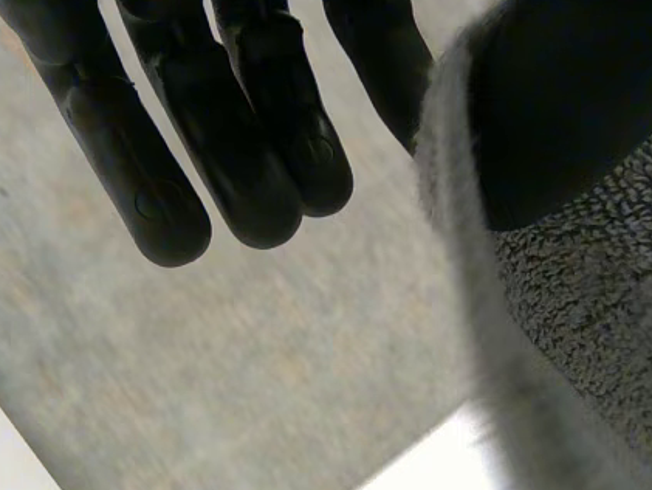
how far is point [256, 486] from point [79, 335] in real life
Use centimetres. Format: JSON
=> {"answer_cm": 24.2}
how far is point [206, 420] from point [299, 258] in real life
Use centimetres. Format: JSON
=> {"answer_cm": 19.7}
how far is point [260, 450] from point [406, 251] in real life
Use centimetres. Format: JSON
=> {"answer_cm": 26.5}
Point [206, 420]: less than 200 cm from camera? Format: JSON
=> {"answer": true}
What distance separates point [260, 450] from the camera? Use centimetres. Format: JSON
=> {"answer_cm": 64.3}
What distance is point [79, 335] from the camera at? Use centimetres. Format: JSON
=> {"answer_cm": 62.4}
